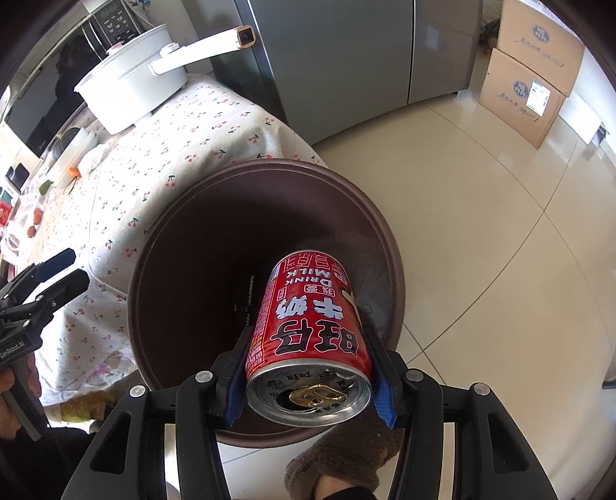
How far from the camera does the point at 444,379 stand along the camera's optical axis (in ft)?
1.20

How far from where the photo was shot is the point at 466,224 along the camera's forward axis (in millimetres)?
455

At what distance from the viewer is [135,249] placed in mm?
206

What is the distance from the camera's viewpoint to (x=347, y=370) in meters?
0.08

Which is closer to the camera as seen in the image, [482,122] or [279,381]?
[279,381]

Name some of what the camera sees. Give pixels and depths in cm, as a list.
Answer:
- red milk drink can (312, 323): 8.9 cm
- brown trash bin (185, 231): 23.8 cm

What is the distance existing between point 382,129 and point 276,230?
0.52 meters

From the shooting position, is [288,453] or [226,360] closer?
[226,360]

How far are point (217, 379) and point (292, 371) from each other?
28mm

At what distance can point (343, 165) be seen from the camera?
1.791ft

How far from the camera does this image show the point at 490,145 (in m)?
0.52

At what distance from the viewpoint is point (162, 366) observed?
7.25 inches

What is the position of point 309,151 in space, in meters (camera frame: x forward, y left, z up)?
(0.265, 0.000, 0.146)

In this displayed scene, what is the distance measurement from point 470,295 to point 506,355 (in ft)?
0.54

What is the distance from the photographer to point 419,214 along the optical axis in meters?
0.48

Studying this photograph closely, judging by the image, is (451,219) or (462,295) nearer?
(462,295)

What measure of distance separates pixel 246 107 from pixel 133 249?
0.21m

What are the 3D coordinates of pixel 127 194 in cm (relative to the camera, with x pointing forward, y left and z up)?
(20.8, 21.5, 9.1)
